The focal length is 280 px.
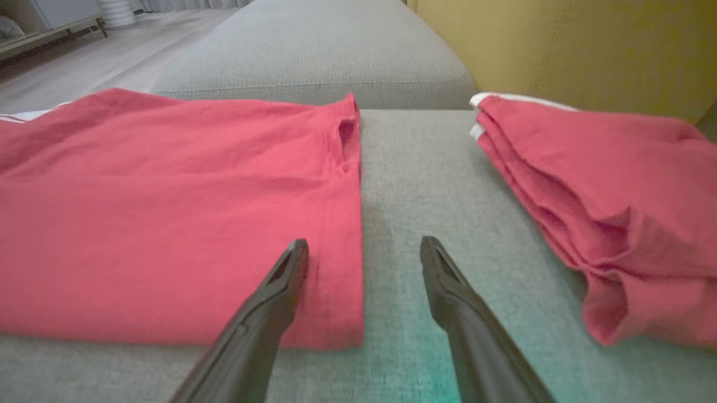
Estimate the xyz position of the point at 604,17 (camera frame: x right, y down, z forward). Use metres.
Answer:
(0.277, -0.209, 0.312)

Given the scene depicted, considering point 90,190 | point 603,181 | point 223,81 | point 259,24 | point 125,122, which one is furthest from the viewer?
point 259,24

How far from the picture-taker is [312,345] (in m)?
0.096

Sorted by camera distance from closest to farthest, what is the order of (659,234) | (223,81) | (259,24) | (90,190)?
(659,234), (90,190), (223,81), (259,24)

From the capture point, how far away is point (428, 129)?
0.235 m

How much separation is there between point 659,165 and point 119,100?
365 mm

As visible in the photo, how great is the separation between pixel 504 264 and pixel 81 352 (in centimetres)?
17.5

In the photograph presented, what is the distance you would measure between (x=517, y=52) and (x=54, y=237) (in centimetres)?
50.7

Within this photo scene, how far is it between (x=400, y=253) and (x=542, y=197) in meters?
0.077

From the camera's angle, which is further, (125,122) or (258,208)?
(125,122)

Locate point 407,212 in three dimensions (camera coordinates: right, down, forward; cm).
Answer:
(2.7, 0.6, 15.2)

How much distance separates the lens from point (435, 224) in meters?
0.145

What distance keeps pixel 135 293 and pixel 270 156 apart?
109 millimetres

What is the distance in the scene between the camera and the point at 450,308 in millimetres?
76

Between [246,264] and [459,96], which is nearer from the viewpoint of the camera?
[246,264]

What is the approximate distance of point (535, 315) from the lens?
108mm

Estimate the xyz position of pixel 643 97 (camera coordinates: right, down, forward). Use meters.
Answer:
(0.379, -0.139, 0.361)

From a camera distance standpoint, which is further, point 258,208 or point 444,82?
point 444,82

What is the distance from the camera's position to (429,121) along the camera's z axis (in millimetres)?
250

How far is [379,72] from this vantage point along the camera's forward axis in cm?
44.0

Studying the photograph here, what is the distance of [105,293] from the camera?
10.6cm

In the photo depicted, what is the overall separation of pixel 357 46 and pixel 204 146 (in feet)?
1.246

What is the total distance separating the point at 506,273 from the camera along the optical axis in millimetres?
123
